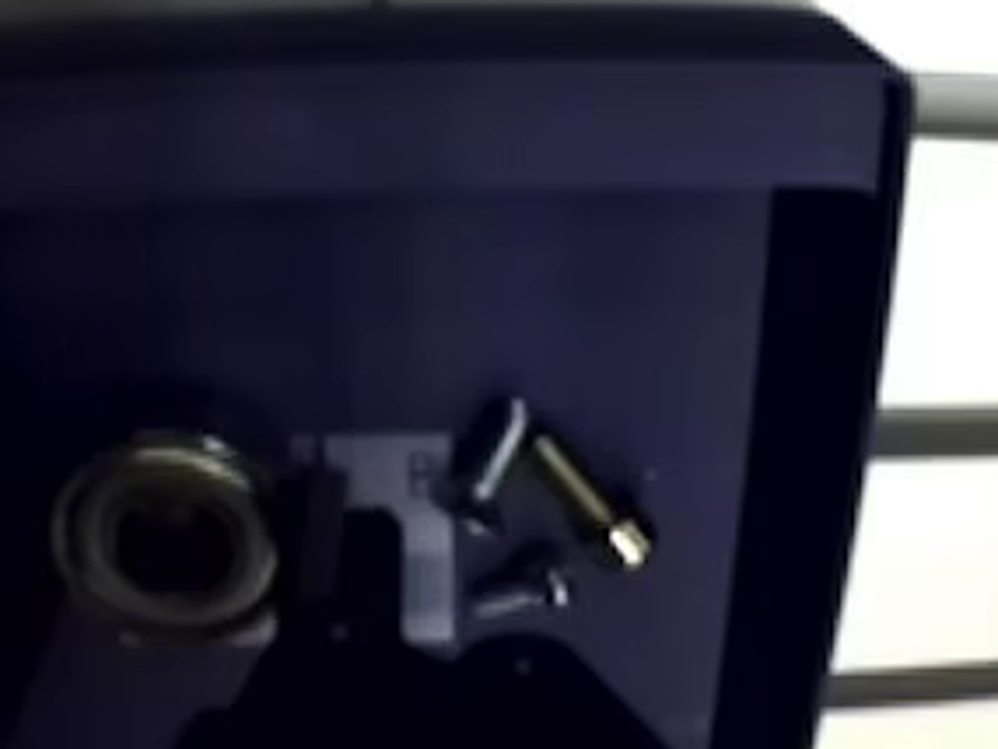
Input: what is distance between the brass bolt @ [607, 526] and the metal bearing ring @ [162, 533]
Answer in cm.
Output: about 6 cm
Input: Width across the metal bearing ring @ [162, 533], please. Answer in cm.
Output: about 3 cm
